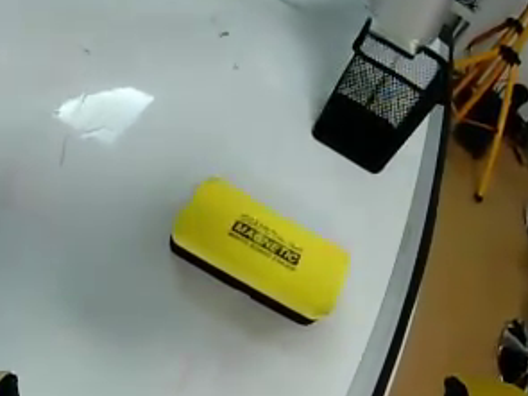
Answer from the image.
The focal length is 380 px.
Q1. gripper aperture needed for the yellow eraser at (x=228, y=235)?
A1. About 5.2 centimeters

